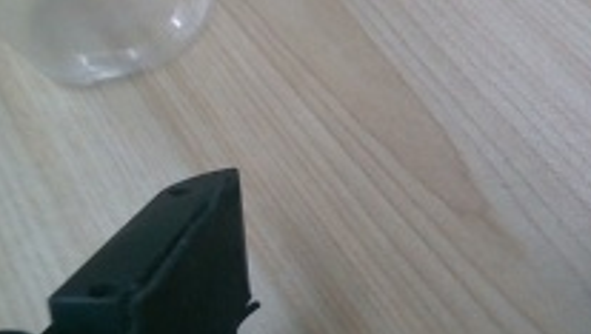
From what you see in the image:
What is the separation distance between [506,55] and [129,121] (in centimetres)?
8.3

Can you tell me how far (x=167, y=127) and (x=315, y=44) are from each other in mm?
37

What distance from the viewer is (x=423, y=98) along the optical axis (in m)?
0.13

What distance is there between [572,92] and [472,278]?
4.5 cm

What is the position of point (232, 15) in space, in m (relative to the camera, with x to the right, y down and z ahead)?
(-0.014, -0.036, 0.152)

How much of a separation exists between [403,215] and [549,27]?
5.5 cm

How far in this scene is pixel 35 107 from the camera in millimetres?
153

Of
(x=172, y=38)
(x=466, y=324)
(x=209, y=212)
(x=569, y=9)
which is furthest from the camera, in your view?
(x=172, y=38)

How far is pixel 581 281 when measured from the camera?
102mm

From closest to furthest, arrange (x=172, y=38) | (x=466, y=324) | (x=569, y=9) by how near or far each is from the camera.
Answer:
1. (x=466, y=324)
2. (x=569, y=9)
3. (x=172, y=38)

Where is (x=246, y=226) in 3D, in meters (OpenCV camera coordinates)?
(-0.009, 0.012, 0.124)

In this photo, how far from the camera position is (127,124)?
0.14 meters

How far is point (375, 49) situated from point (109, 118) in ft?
0.20

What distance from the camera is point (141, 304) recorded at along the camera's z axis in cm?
6.5

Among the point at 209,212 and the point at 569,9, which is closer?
the point at 209,212

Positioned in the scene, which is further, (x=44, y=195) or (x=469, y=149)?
(x=44, y=195)

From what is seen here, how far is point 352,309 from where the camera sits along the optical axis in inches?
4.37

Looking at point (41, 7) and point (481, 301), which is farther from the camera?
point (41, 7)

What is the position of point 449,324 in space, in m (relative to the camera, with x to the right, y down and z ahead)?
(0.027, 0.027, 0.105)

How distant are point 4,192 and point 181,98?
0.133 feet

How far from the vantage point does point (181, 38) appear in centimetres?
15.1

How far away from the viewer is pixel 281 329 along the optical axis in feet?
0.37

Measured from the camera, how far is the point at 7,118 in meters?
0.15
